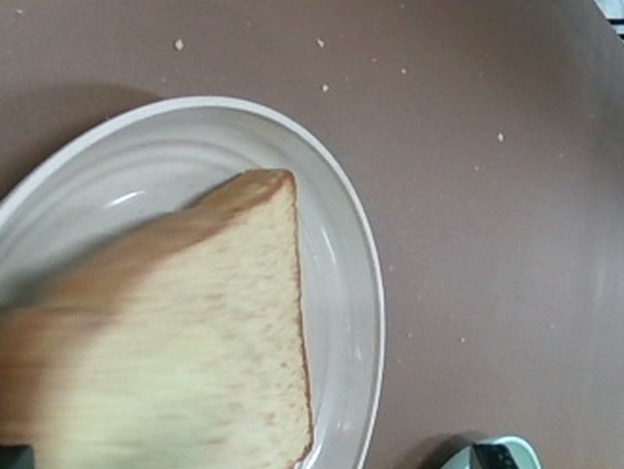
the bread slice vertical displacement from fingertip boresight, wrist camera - Up by 0.4 cm.
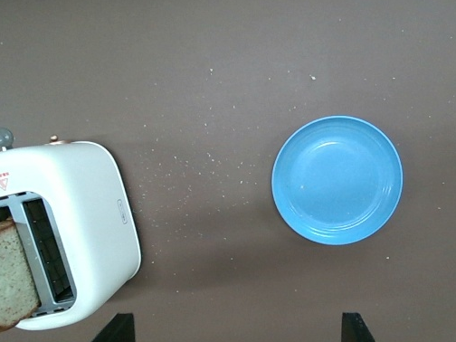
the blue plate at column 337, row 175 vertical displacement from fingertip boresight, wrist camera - Up by 4.8 cm.
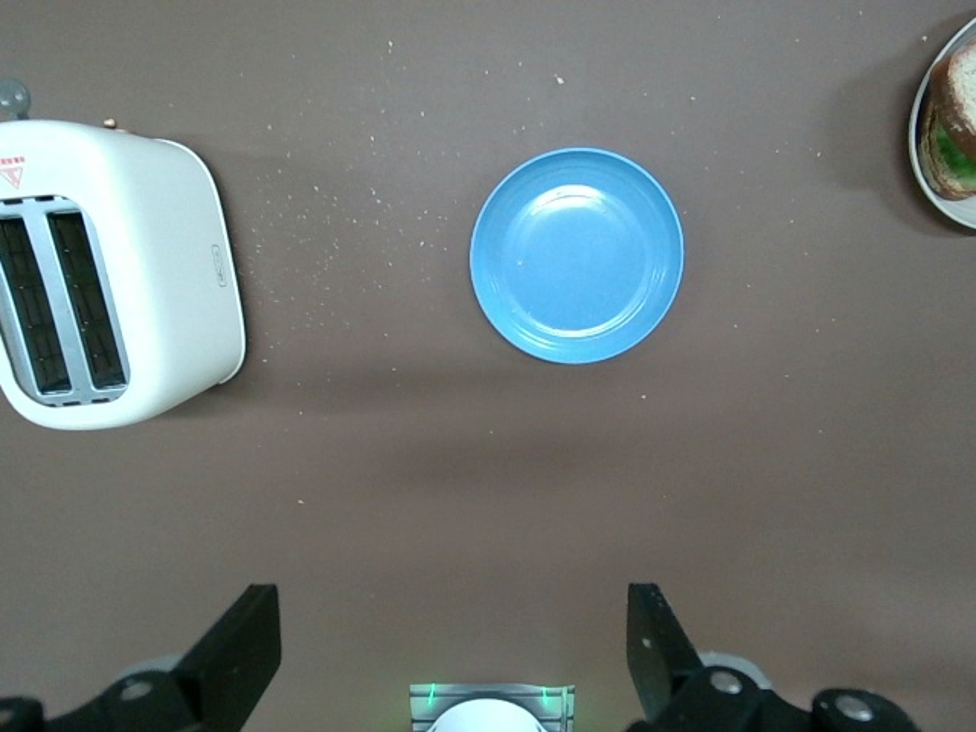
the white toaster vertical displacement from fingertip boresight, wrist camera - Up by 7.8 cm.
